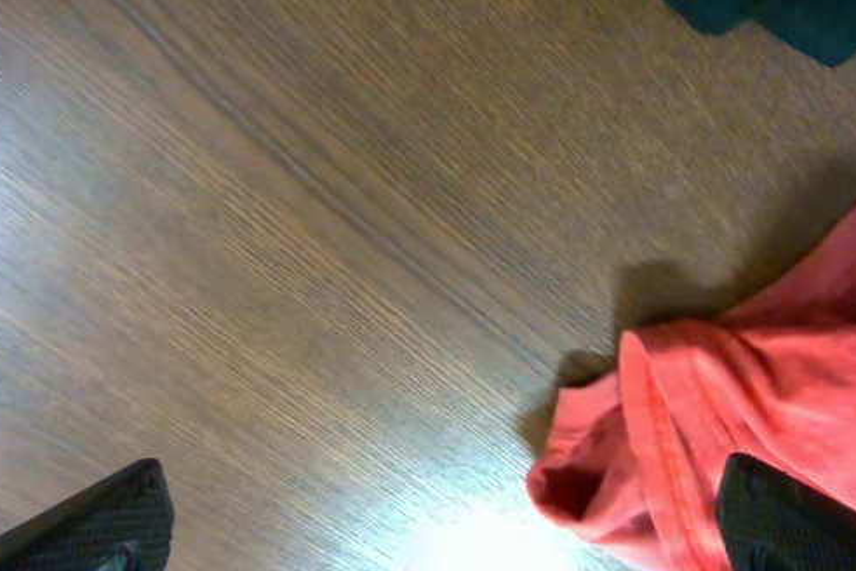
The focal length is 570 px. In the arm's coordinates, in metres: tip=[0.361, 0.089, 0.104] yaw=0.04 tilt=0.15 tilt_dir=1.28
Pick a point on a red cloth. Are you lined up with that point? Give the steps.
Red cloth: at (835, 380)
Going straight down, the gripper lands at: (432, 281)
Gap right in the image: about 0.138 m
Gap up in the image: about -0.027 m
Image right, in the arm's axes = (cos(yaw), sin(yaw)) = (cos(0.04), sin(0.04)) = (0.999, 0.040)
Image up, in the arm's axes = (-sin(yaw), cos(yaw)) = (-0.040, 0.999)
Move = gap right * image right + gap up * image up = 0.138 * (0.999, 0.040) + (-0.027) * (-0.040, 0.999) = (0.139, -0.021) m
Target = tip + move = (0.361, 0.089) + (0.139, -0.021) = (0.500, 0.068) m
Length of the move = sqrt(0.139^2 + (-0.021)^2) = 0.141 m
Lined up (within 0.02 m)? 0.141 >= 0.02, so no
